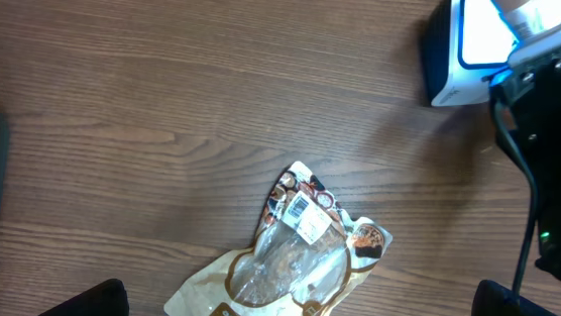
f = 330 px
### how should the end effector move to reach the snack bag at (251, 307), relative to itself
left by 1.8 in; down by 7.7 in; forward by 7.1 in

